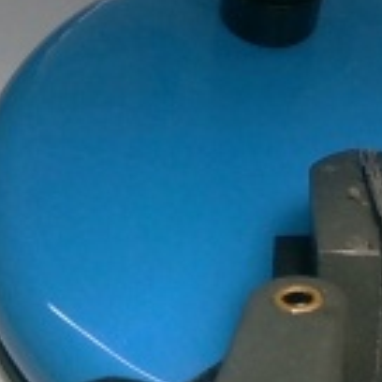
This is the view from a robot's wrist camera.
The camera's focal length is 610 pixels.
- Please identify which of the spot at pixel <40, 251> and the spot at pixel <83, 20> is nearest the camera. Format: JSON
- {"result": "spot at pixel <40, 251>"}
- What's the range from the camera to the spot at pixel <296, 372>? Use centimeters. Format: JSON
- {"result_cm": 6.0}
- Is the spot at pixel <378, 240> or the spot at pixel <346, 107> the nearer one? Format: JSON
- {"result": "spot at pixel <378, 240>"}
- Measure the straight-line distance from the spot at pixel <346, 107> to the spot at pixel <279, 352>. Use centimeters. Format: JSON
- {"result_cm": 8.5}
